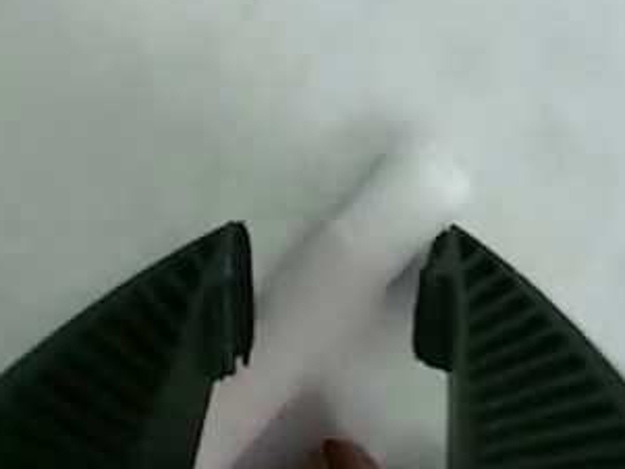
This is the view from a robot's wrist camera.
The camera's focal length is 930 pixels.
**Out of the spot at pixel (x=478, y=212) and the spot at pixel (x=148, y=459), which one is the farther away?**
The spot at pixel (x=478, y=212).

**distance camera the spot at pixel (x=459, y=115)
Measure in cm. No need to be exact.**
15cm.

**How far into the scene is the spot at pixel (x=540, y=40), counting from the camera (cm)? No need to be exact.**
15cm.

